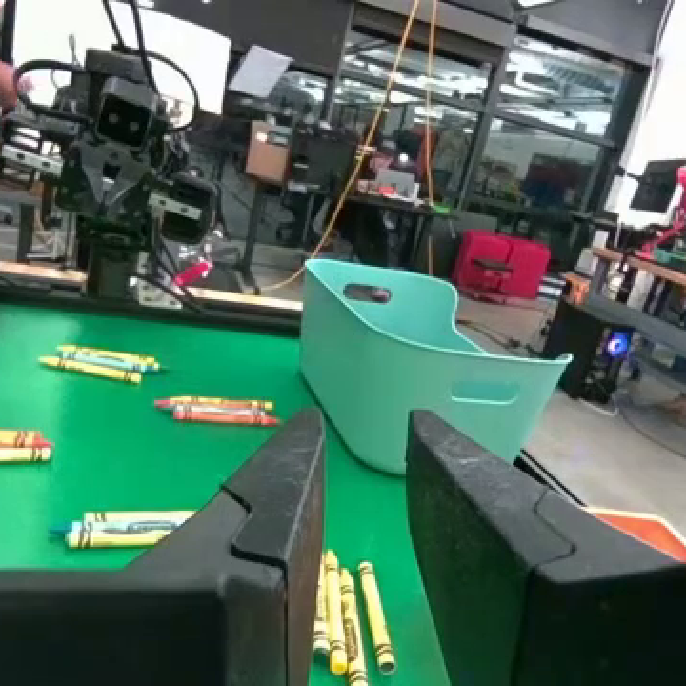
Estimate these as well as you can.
What's the horizontal offset of the teal bin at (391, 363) from the tool tip in this view, in mm? Tell me briefly.
45 millimetres right, roughly.

Robot self-check: advance 250 millimetres in gripper direction; still short of the teal bin?
yes

Say whether I should move up or down, in my camera's view, to point at the yellow-gold crayon at (353, 646). Tell me briefly.
Down, in its own frame.

